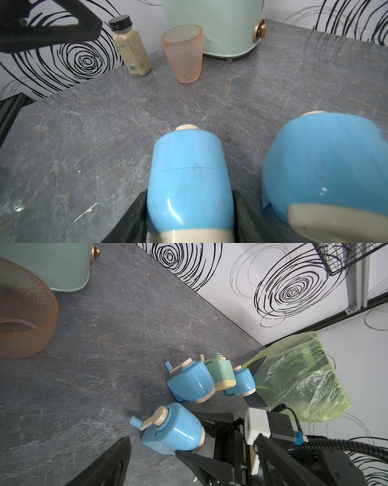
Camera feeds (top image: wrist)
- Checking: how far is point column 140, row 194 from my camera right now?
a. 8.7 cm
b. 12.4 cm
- a
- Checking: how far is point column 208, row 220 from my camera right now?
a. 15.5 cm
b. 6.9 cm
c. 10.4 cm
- b
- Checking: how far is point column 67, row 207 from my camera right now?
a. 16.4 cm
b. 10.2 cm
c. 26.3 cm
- a
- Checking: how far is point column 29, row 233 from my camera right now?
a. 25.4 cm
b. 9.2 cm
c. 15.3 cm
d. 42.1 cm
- c
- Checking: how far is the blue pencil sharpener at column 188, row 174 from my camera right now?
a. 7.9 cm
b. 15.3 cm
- a
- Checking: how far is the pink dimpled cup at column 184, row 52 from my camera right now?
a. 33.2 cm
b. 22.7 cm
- b
